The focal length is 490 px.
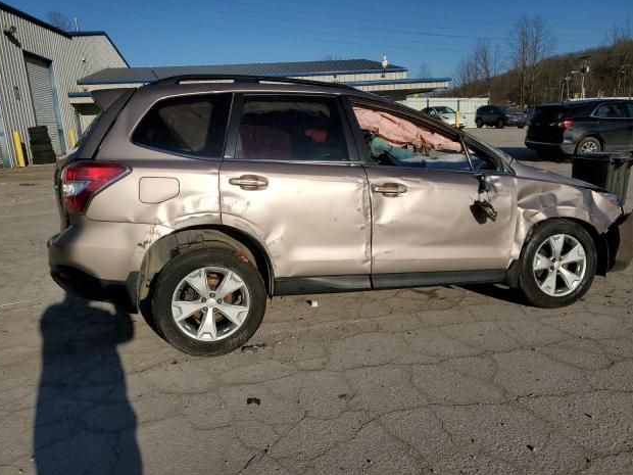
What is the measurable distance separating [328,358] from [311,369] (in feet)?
0.59

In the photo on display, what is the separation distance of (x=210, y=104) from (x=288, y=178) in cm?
72

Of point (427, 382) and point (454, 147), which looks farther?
point (454, 147)

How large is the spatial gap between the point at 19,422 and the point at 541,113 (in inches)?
559

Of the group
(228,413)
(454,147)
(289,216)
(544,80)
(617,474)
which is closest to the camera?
(617,474)

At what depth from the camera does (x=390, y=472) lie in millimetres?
2198

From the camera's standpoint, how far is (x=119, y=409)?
272cm

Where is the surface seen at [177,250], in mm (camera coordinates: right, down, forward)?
(-911, 87, 3207)

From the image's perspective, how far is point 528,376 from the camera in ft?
9.73

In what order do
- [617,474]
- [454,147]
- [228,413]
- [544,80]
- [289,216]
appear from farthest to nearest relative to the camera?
1. [544,80]
2. [454,147]
3. [289,216]
4. [228,413]
5. [617,474]

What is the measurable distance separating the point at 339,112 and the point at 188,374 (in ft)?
6.69

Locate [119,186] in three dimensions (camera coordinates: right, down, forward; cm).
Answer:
(-120, -31, 300)

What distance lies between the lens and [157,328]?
10.5ft

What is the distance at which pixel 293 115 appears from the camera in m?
3.44

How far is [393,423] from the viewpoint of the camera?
8.34 feet

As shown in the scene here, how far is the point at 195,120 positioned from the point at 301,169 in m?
0.78

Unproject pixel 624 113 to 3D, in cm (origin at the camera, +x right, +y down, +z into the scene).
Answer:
(814, -327, 1308)

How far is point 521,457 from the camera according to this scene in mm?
2270

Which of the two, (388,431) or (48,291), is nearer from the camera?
(388,431)

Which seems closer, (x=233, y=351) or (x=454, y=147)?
(x=233, y=351)

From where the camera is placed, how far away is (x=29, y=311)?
4157 millimetres

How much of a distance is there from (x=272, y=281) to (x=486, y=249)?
163 cm

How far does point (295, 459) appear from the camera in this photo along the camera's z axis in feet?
7.54
